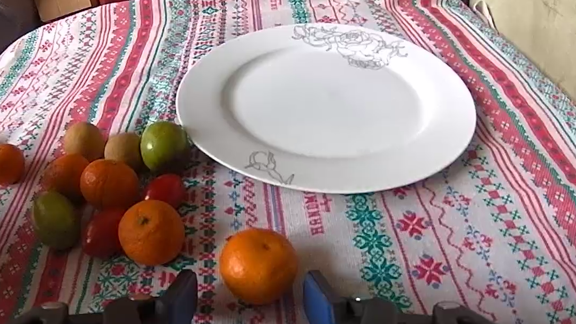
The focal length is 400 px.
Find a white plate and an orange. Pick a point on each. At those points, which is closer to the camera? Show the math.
White plate: at (306, 107), depth ≈ 26.5 cm
Orange: at (258, 261), depth ≈ 15.9 cm
Comparison: 15.9 < 26.5
Closer to the camera: orange
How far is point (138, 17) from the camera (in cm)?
40.2
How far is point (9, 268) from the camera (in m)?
0.194
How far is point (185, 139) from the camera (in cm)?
22.8
